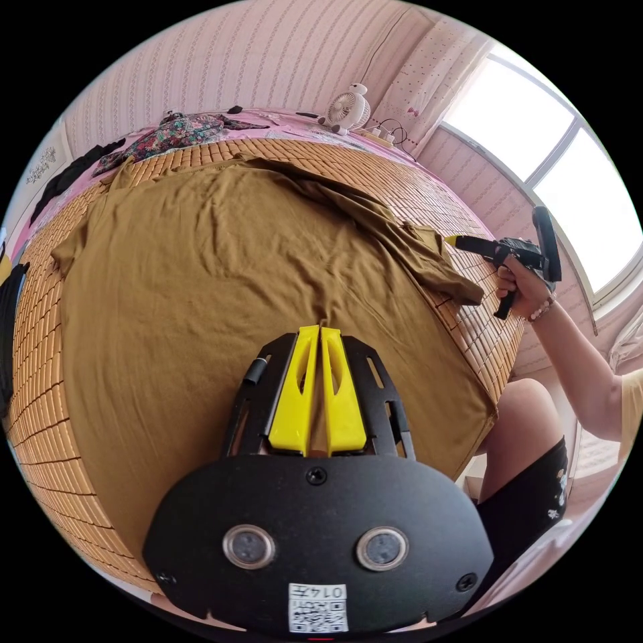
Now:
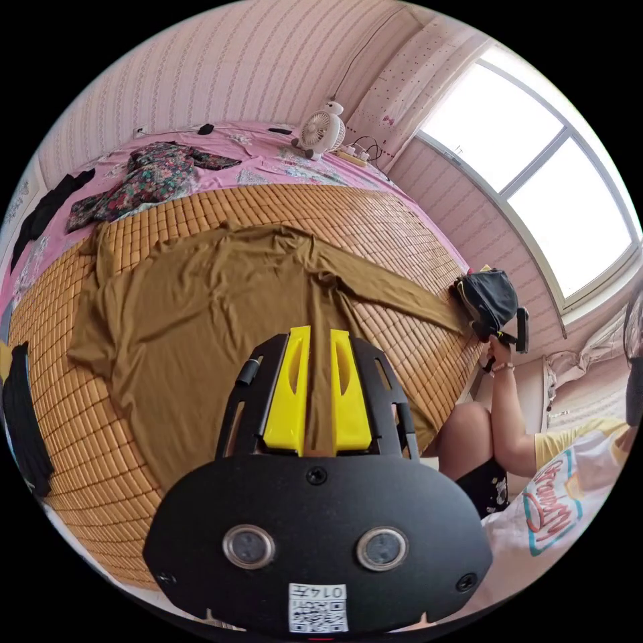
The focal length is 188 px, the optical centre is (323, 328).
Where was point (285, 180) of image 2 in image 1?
[312, 140]
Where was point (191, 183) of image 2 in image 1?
[219, 136]
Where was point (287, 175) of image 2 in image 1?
[313, 138]
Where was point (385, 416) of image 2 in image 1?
on the gripper
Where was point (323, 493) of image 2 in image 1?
on the gripper
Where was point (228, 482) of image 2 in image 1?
on the gripper
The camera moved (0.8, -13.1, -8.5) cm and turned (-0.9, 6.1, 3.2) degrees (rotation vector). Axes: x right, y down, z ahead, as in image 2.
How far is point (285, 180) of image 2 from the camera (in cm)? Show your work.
Same point in image 1: (312, 140)
Lens distortion: too large to triangulate
Depth ~ 50.0 cm
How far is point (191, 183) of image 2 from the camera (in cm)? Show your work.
Same point in image 1: (219, 136)
Lens distortion: too large to triangulate
Depth ~ 35.1 cm
